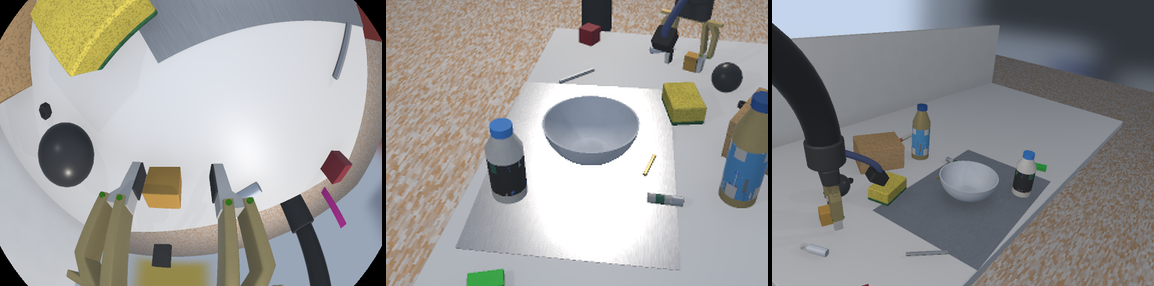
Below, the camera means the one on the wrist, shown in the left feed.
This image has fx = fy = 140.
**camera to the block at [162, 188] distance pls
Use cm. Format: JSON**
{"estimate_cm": 10.4}

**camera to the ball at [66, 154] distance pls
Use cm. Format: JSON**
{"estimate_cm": 6.5}

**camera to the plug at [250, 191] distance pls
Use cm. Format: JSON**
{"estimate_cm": 13.5}

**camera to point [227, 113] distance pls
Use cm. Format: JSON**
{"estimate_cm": 9.7}

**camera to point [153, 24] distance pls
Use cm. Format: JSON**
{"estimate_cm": 6.0}

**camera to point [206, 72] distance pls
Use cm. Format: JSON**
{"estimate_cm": 8.1}

